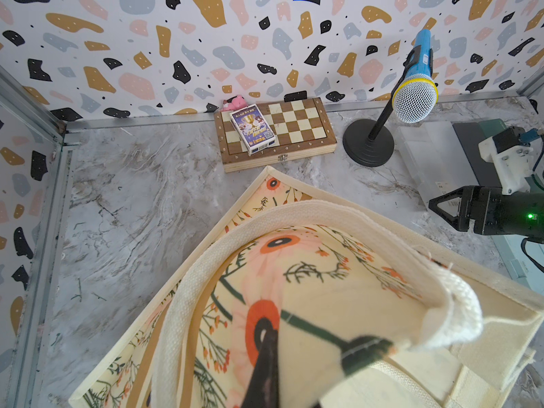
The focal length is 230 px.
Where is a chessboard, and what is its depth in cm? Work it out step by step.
Location: (299, 121)
Opposite edges: (269, 103), (281, 161)
Size in the image = √((281 − 269)² + (161 − 103)²) = 59 px
Actual size ≈ 12.8 cm
Distance from the camera = focal length × actual size ÷ size in the image = 230 × 12.8 ÷ 59 = 49.9 cm
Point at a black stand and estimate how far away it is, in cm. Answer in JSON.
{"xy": [369, 143], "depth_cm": 50.4}
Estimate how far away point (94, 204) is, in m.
0.42
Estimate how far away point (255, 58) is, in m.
0.45
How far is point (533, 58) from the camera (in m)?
0.57
